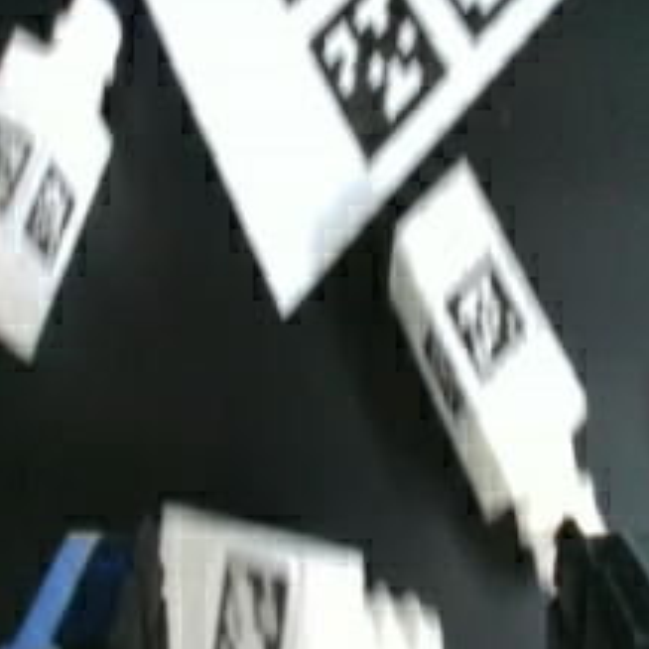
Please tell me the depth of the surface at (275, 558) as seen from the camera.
5.8 inches
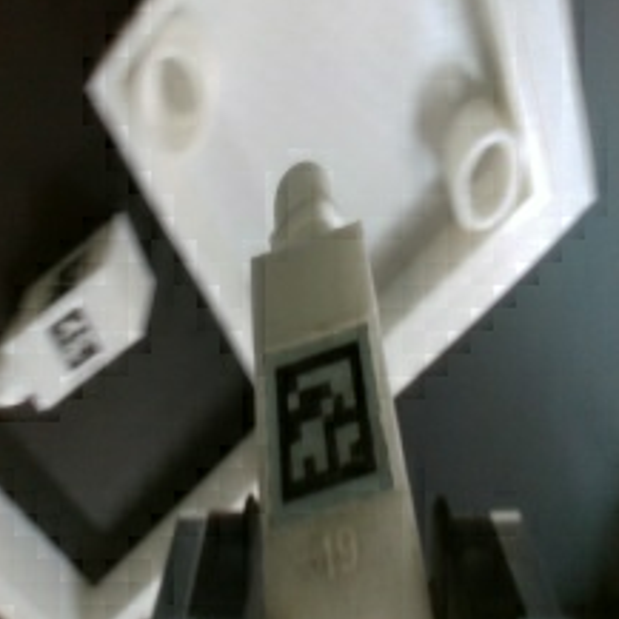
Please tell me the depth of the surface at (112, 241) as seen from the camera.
9.6 inches
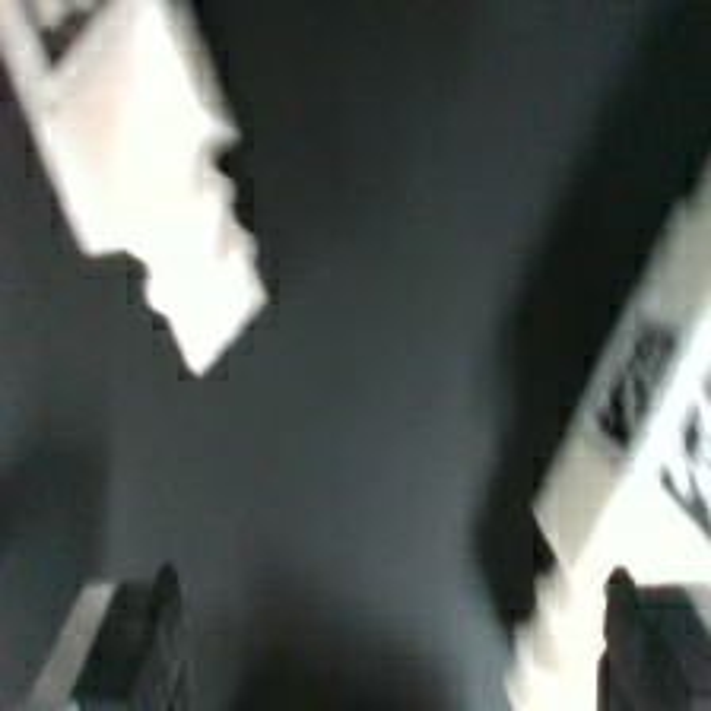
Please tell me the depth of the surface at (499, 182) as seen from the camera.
5.4 inches
